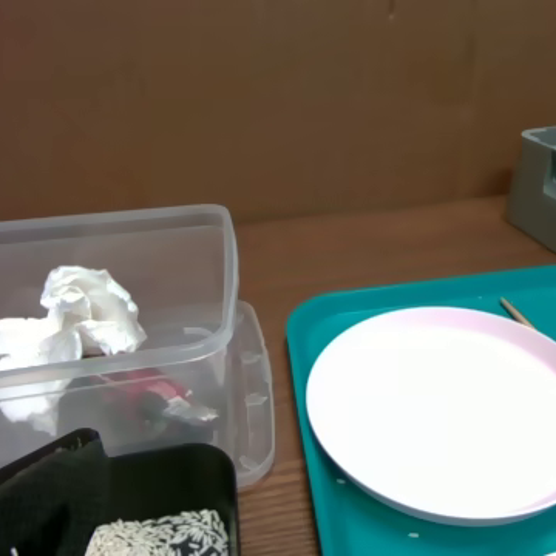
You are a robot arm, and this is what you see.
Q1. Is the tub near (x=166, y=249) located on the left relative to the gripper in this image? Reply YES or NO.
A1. YES

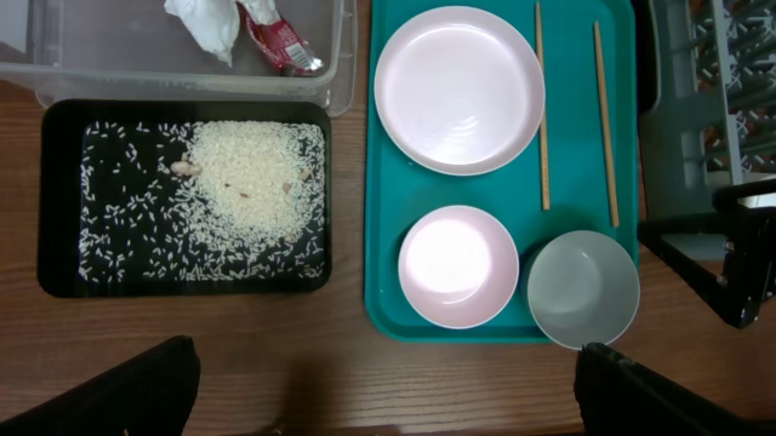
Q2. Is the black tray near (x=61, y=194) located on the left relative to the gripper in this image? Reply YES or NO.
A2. YES

